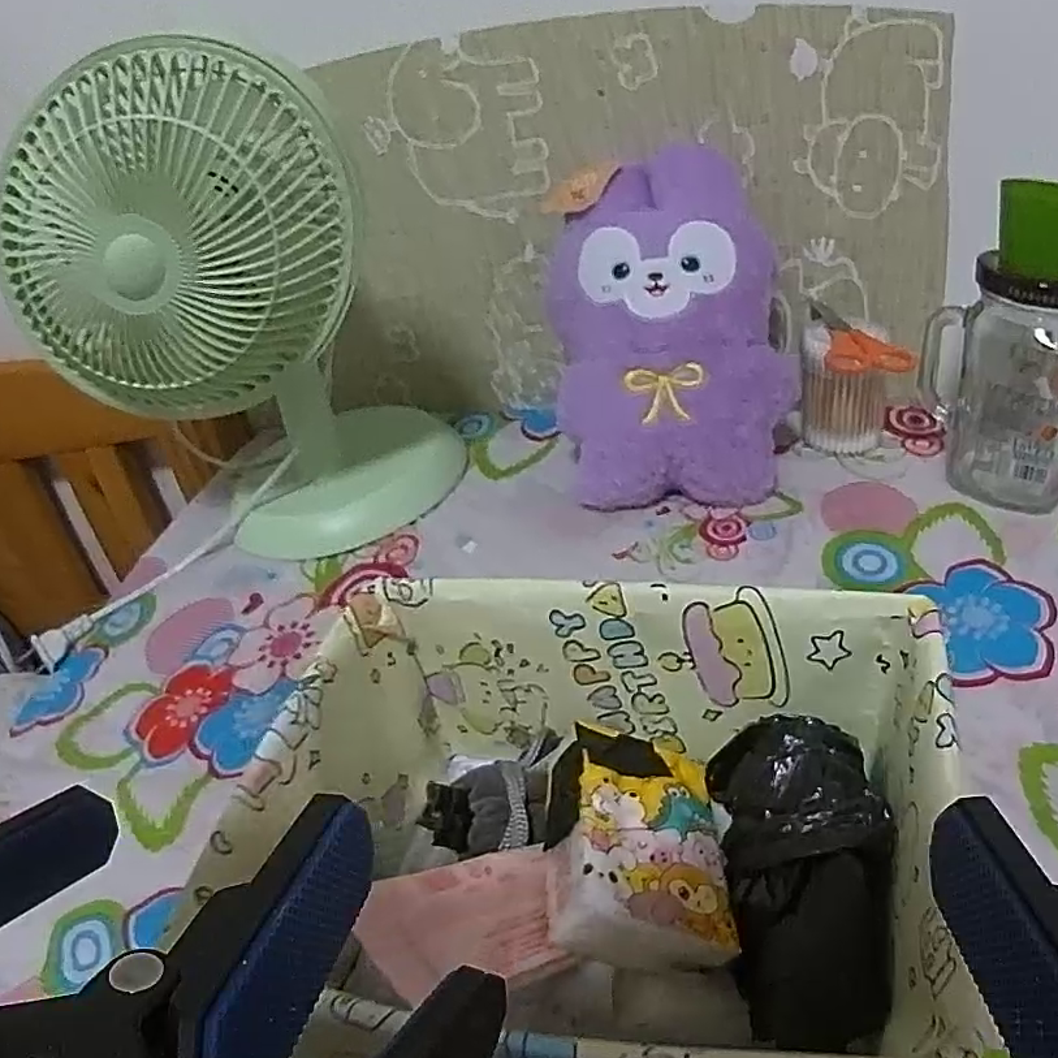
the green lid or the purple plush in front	the green lid
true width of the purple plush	4.7 inches
